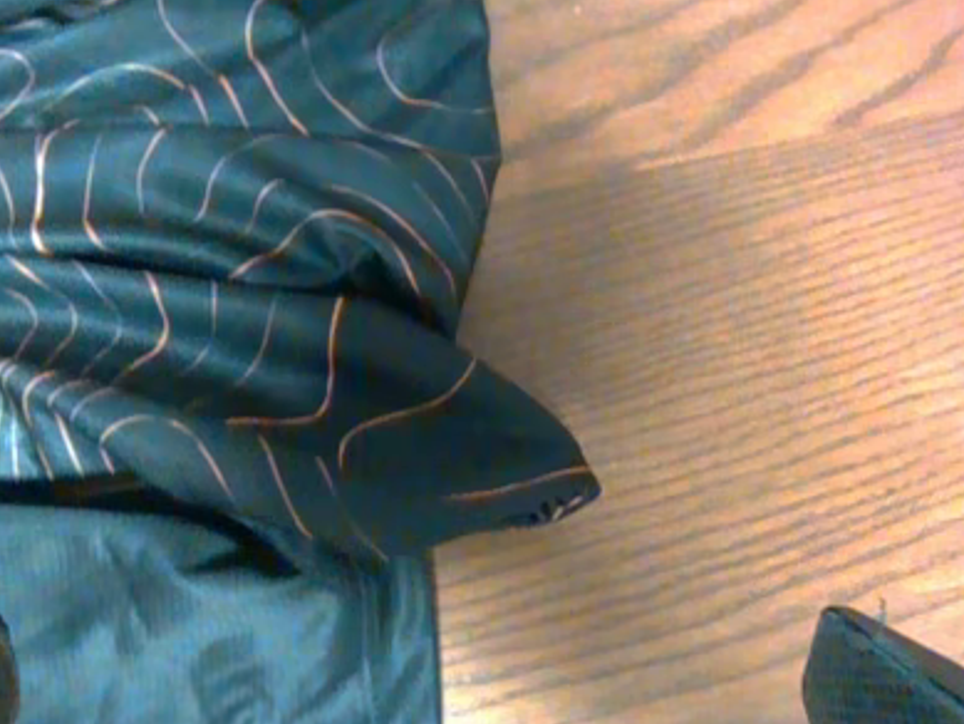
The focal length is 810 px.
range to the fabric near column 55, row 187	23 cm
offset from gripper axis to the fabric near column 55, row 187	10 cm left; 3 cm up
